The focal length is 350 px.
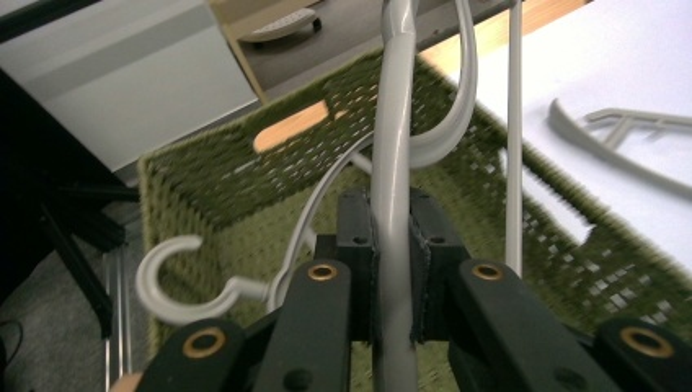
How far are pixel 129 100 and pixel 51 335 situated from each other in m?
0.77

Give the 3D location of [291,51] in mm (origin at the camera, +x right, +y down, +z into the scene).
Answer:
(-263, -701, 1721)

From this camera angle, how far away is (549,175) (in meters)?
0.20

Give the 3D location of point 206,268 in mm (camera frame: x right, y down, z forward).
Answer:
(-123, 66, 313)

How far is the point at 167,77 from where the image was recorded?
122.0 centimetres

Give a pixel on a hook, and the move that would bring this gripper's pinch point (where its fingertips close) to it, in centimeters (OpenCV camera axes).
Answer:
(149, 283), offset (-12.7, 4.6, 9.7)

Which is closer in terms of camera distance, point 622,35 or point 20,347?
point 622,35

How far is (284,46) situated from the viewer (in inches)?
69.42

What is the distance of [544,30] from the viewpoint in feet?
1.52

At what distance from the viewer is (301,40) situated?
69.43 inches

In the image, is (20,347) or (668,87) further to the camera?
(20,347)

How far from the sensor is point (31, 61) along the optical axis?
3.345 ft

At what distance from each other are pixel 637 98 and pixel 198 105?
131.8 centimetres

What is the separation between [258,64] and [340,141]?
4.999ft

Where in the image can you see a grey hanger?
(397, 164)

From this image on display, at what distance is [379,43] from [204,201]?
57.26 inches

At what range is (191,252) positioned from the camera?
11.72 inches

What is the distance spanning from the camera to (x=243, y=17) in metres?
1.25

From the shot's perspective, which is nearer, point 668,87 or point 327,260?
point 327,260
